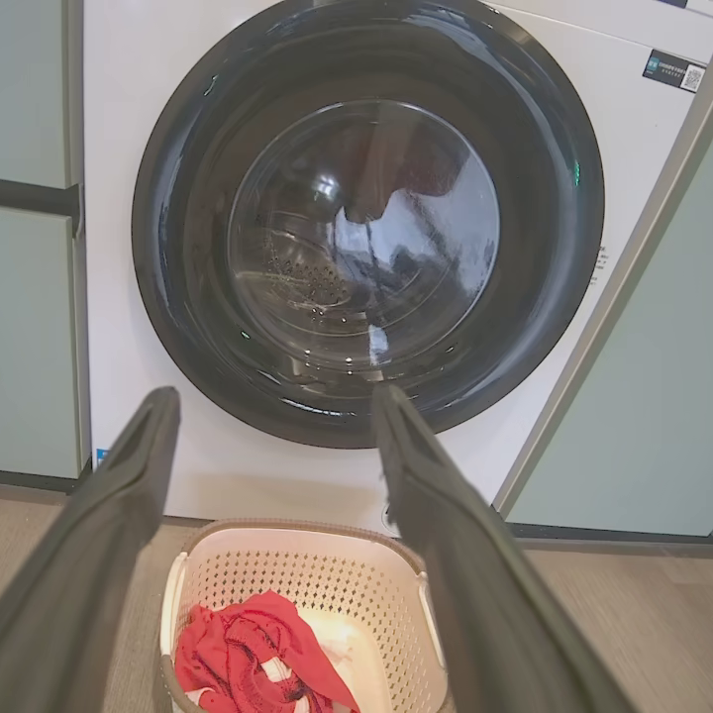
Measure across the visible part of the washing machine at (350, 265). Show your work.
Physical size ≈ 59.1 cm
Opposite edges: (86, 265), (613, 265)
Size in the image = 613 - 86 = 527 px
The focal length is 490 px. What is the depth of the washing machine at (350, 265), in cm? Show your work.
Depth = focal length * physical size / size in the image = 490 * 59.1 / 527 = 55.0 cm
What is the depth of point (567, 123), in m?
0.451
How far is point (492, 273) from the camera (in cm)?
54.6
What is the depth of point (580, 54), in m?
0.453
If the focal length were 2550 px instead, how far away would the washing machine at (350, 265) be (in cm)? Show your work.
Depth = focal length * physical size / size in the image = 2550 * 59.1 / 527 = 286.0 cm
